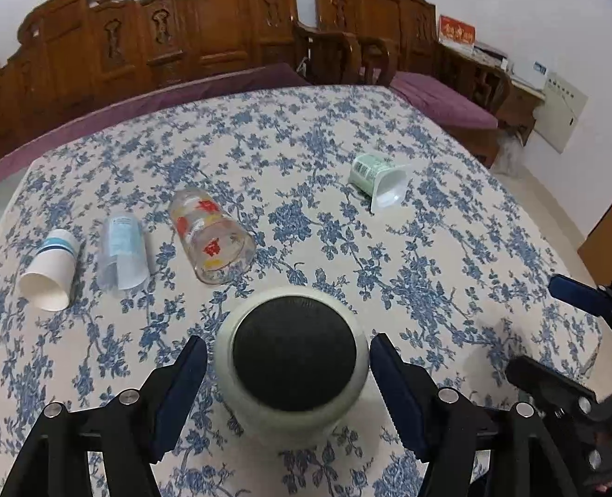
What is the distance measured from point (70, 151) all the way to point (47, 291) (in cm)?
45.0

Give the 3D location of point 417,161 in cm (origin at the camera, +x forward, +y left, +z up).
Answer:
(46.0, -19.6, 15.4)

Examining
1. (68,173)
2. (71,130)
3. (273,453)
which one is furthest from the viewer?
(71,130)

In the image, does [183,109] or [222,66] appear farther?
[222,66]

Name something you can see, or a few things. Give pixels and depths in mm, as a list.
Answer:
- desk [452, 266]: 320 mm
- cream cup [292, 363]: 109 mm

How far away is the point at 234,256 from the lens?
30.6 centimetres

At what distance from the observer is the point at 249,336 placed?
0.116 meters

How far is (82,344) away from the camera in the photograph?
0.732ft

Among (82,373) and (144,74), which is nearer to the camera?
(82,373)

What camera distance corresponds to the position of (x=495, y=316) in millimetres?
278

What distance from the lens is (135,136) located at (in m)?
0.486

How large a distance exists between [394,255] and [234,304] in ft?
0.617

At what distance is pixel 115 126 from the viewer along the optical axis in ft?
1.735

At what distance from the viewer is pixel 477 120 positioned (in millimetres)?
940

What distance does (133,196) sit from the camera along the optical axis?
0.363 meters

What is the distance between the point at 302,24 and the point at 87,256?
1223 mm

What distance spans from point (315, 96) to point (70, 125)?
106.3 centimetres

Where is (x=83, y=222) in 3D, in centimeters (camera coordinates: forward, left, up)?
(33.2, 33.0, 4.5)
